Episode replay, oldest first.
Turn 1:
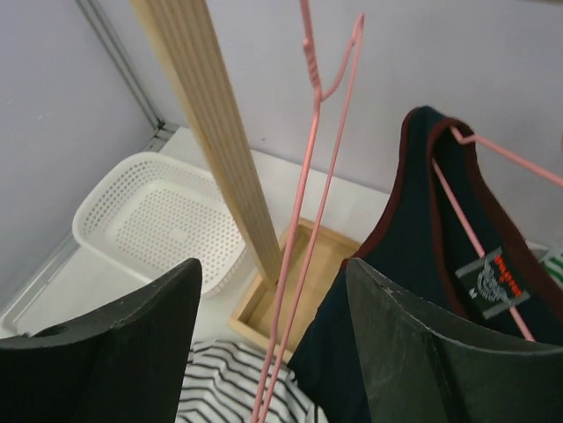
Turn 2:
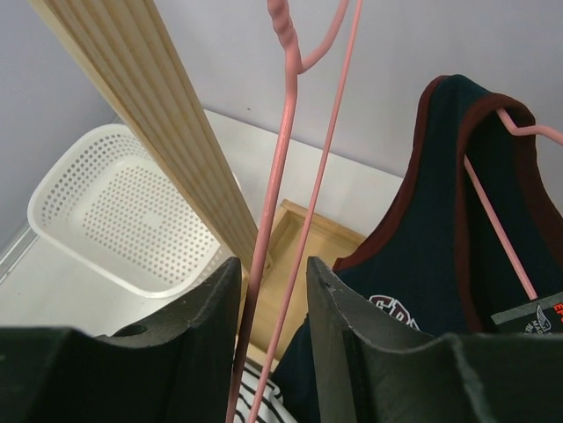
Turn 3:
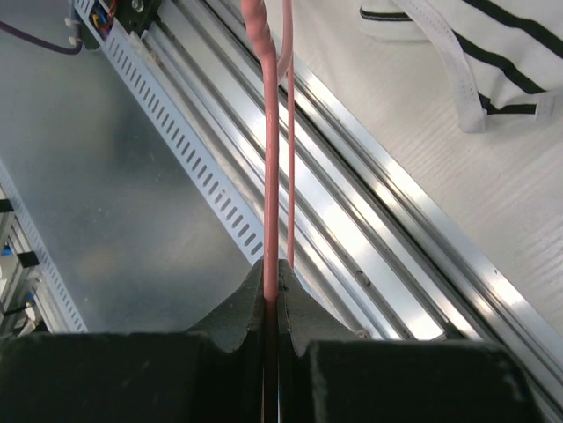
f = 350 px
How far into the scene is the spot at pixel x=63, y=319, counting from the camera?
581 millimetres
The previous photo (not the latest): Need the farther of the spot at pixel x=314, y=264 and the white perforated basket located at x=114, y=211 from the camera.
The white perforated basket located at x=114, y=211
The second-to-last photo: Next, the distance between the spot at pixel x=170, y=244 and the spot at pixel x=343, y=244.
305 millimetres
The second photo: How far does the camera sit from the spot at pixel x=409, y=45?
403 millimetres
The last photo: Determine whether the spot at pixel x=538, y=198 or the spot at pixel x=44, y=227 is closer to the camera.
The spot at pixel x=538, y=198
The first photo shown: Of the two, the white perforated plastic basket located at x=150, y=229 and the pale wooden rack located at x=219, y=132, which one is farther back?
The white perforated plastic basket
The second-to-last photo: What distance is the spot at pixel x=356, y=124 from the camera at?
568 millimetres
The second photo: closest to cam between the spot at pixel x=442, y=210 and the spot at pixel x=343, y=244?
The spot at pixel x=442, y=210
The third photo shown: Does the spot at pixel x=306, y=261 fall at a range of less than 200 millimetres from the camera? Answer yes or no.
No
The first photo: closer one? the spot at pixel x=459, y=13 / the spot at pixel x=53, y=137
The spot at pixel x=459, y=13
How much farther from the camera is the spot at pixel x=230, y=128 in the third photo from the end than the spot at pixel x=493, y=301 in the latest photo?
87 millimetres
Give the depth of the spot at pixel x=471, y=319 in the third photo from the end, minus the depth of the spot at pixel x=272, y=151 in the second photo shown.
-399 millimetres
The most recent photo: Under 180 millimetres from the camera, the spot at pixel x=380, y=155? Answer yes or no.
No
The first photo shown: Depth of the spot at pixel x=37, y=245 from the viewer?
782 millimetres
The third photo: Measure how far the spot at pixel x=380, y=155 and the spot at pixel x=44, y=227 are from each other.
573 millimetres
